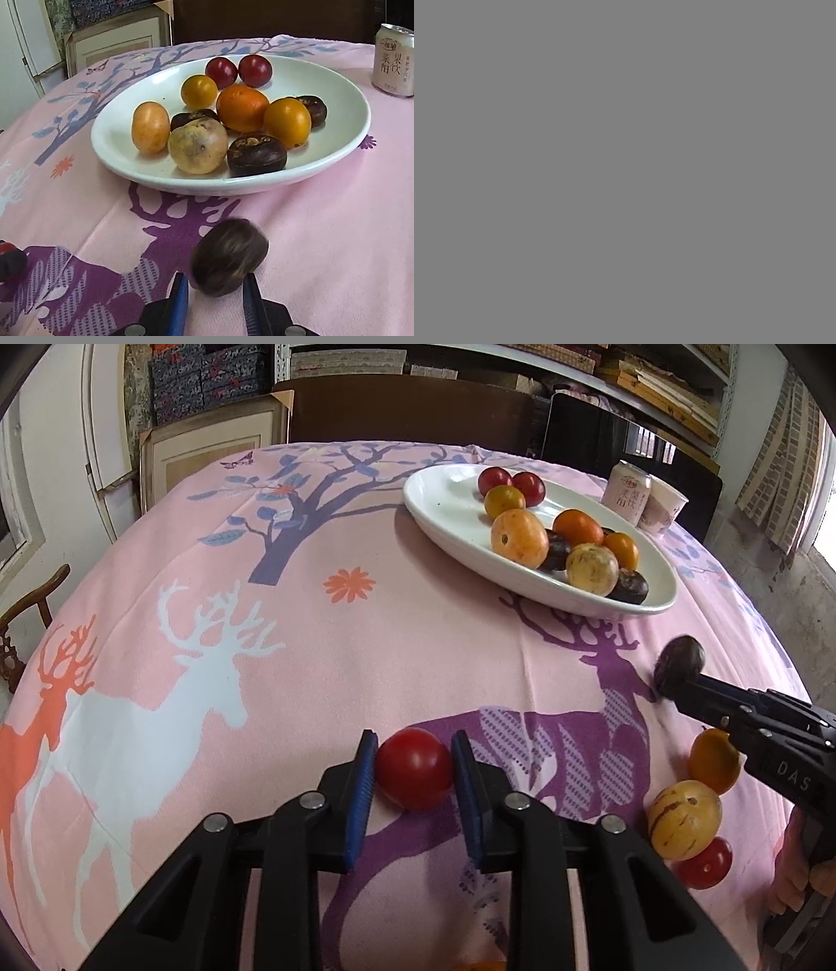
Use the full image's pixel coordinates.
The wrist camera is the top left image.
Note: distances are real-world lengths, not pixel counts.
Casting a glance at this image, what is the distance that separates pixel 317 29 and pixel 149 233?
1063 millimetres

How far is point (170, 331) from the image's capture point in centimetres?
7.4

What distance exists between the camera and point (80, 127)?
0.340m

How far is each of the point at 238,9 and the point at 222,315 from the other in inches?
44.76

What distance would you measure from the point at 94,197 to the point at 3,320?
13.0 cm

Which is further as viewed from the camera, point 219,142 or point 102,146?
point 102,146

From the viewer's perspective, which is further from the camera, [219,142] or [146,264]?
[219,142]

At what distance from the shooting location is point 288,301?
125mm

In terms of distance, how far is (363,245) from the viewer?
0.140m

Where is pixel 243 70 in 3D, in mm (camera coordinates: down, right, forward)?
(-117, 42, 305)

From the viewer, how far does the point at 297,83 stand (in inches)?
11.73

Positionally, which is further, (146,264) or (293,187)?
(293,187)

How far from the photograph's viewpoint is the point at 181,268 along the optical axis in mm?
152

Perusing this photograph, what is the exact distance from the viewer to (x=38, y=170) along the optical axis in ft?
0.923

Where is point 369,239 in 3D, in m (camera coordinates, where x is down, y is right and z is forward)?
(0.041, 0.101, 0.142)

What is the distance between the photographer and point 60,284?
0.505 feet

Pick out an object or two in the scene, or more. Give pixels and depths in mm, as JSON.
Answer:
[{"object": "white oval plate", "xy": [342, 89], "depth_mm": 245}, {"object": "drink can", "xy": [395, 60], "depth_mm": 259}, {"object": "blurred dark brown fruit", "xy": [230, 257], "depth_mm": 116}]

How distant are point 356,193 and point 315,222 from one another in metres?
0.043
